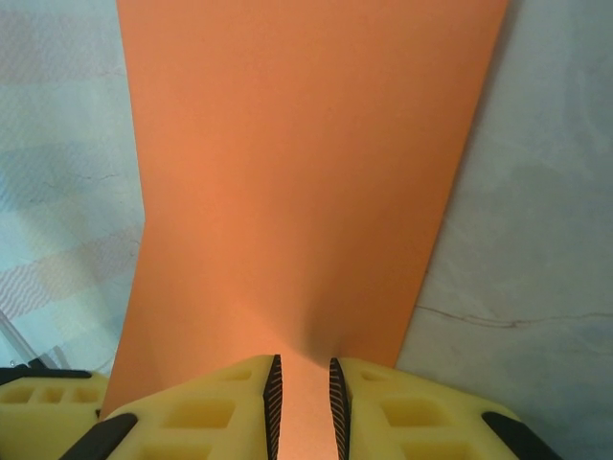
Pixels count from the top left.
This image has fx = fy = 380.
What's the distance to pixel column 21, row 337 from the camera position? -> I'd say 454 mm.
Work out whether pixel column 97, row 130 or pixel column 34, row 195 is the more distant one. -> The more distant is pixel column 34, row 195.
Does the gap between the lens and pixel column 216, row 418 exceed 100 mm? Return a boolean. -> False
